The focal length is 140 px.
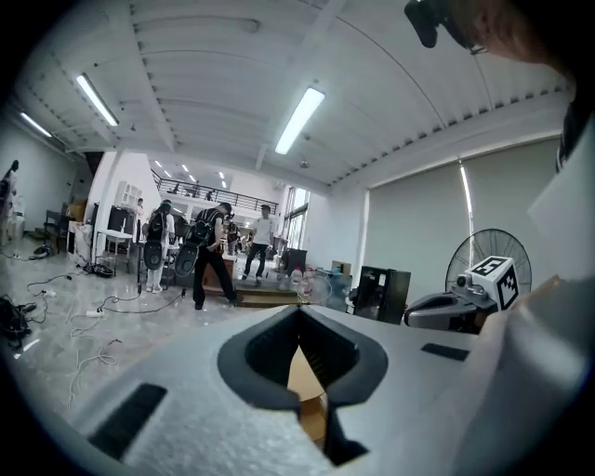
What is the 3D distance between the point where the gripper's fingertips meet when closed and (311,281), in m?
2.768

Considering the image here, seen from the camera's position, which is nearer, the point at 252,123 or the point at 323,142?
the point at 252,123

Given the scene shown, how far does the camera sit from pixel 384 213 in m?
2.315

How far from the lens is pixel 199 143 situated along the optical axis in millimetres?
2251

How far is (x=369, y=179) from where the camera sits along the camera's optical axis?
2.475 metres

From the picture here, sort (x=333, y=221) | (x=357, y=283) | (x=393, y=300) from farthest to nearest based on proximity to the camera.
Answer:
(x=333, y=221)
(x=357, y=283)
(x=393, y=300)

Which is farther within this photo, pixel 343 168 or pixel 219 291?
pixel 343 168

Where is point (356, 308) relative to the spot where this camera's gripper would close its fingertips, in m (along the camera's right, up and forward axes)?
(0.671, -0.776, 1.308)

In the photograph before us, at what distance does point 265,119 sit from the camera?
5.619ft

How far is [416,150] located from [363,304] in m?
2.262

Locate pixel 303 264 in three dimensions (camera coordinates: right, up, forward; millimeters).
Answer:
(181, -775, 3671)

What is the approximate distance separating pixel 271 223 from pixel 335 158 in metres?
1.918

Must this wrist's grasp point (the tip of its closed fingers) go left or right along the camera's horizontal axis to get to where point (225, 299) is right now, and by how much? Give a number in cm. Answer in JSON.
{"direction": "left", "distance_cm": 131.1}

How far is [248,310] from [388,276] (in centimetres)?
210.7

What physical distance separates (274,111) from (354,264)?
2849 millimetres

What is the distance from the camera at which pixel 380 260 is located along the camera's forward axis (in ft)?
7.349

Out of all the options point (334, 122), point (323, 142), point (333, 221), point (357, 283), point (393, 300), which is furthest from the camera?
point (333, 221)

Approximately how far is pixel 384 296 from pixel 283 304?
1.819 m

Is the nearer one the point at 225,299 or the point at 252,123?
the point at 252,123

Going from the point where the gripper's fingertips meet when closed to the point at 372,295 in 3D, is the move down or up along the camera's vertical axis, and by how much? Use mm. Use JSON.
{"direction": "down", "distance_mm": 555}

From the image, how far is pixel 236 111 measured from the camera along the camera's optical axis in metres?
1.542

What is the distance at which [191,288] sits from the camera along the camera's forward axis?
2310mm

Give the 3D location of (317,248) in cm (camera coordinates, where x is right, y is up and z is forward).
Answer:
(57.9, -37.2, 386.8)

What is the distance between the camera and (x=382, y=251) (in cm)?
224.3

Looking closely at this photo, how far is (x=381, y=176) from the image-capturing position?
2.228m

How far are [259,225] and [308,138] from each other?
201.7 cm

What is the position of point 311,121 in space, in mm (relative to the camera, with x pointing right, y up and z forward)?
(217, 1630, 1670)
